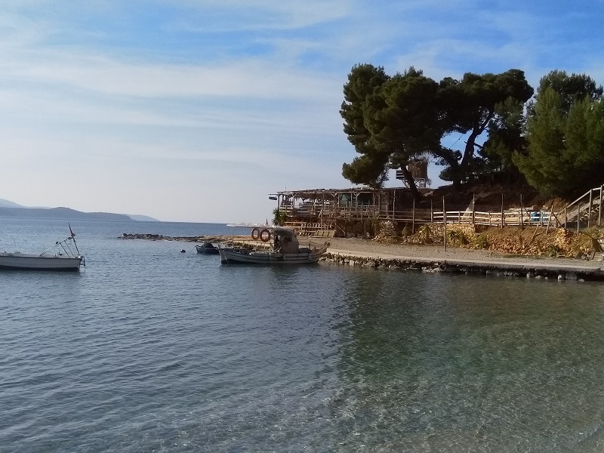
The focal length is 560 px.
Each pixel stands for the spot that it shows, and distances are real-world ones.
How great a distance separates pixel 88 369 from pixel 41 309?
36.0ft

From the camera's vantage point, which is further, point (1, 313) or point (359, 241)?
point (359, 241)

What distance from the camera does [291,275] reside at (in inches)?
1414

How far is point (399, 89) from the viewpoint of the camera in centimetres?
4822

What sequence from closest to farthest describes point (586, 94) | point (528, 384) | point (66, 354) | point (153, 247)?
point (528, 384)
point (66, 354)
point (586, 94)
point (153, 247)

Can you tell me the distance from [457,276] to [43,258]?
87.5ft

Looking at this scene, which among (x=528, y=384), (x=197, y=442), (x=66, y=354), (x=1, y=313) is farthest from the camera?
(x=1, y=313)

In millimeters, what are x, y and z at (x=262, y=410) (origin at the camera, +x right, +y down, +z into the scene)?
(-772, 3579, 10961)

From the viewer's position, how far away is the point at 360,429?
999 cm

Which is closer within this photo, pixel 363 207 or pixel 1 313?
pixel 1 313

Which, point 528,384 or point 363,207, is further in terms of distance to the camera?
point 363,207

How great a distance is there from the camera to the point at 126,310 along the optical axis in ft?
75.7

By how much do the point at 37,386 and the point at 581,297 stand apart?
2162 centimetres

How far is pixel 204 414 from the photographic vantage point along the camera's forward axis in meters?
10.8

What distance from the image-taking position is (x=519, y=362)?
1431 cm

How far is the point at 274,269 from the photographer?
39.7 m

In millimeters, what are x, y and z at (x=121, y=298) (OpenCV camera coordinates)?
(-8545, 3422, 26719)

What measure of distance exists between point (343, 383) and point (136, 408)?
4452mm

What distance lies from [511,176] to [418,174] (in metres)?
9.55

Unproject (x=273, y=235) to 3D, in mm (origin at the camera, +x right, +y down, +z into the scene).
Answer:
(-2224, 741, 44219)

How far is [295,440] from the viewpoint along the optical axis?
954 centimetres

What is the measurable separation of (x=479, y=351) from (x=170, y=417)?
28.8 ft

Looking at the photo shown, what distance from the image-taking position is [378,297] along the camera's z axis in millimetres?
25297
